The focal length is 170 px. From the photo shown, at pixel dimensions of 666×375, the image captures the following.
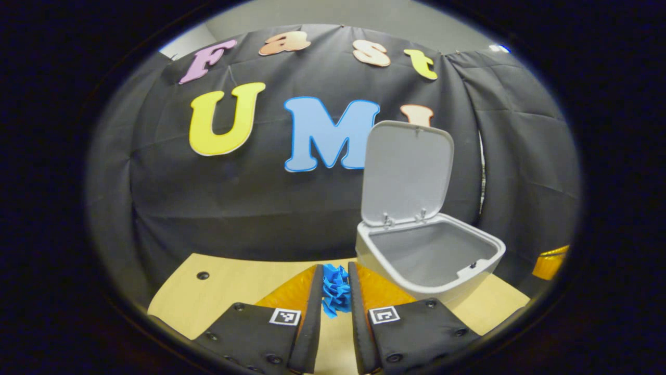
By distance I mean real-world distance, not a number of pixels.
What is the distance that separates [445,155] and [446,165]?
28mm

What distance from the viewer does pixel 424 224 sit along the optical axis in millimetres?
343

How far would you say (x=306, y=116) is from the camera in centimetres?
62.3

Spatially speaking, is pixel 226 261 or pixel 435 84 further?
pixel 435 84

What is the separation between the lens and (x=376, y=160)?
0.949 feet

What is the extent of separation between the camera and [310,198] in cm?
67.2

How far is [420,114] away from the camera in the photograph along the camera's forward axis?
2.393ft

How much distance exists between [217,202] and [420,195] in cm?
72.3

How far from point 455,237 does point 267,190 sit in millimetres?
651

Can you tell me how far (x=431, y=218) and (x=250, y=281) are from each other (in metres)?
0.601

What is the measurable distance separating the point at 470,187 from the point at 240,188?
52.76 inches

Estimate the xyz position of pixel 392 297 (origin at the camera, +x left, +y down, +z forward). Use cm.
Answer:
(-3.3, 6.8, 7.2)

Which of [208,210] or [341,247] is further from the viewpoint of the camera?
[341,247]

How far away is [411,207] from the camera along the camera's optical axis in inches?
13.34

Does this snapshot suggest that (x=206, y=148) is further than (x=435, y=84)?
No

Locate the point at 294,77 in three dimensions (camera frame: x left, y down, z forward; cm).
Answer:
(18.1, -60.0, 58.4)

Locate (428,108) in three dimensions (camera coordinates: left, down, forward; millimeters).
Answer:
(-574, -567, 766)

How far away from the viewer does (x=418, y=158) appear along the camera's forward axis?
1.014ft

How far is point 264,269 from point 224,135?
62.5cm

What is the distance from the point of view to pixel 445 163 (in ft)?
1.079

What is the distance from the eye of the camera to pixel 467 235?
264mm
